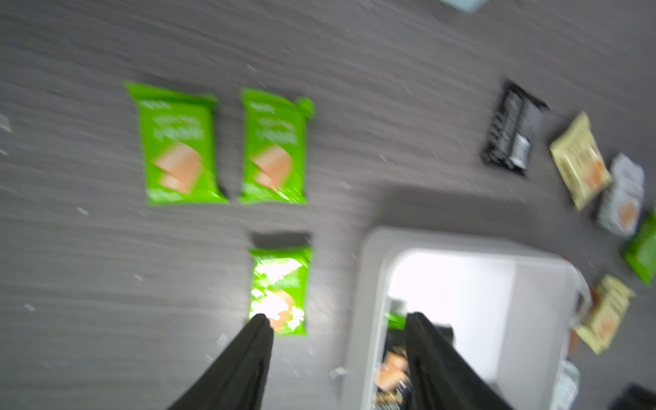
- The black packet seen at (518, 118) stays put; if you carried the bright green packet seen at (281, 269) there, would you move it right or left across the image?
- right
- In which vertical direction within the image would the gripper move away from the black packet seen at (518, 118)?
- down
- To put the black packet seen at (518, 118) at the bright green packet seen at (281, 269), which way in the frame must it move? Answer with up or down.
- down
